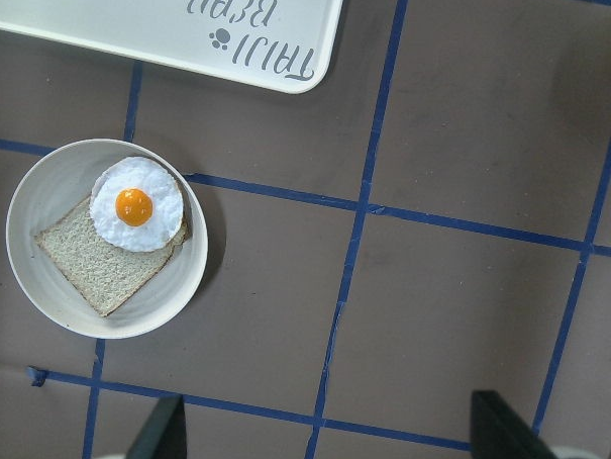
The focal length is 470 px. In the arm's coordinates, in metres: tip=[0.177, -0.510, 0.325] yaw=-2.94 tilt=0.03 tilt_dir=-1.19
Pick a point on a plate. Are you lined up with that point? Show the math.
Plate: at (62, 178)
Going straight down, the gripper lands at: (304, 262)
Offset right in the picture: about -0.241 m
Offset up in the picture: about 0.094 m
Picture right, in the arm's axes = (cos(yaw), sin(yaw)) = (cos(-2.94), sin(-2.94)) = (-0.980, -0.200)
Picture up, in the arm's axes = (-sin(yaw), cos(yaw)) = (0.200, -0.980)
Move = offset right * picture right + offset up * picture up = -0.241 * (-0.980, -0.200) + 0.094 * (0.200, -0.980) = (0.255, -0.044) m
Target = tip + move = (0.177, -0.510) + (0.255, -0.044) = (0.432, -0.554) m
Length of the move = sqrt(0.255^2 + (-0.044)^2) = 0.259 m
Lined up (within 0.02 m)? 0.259 >= 0.02, so no
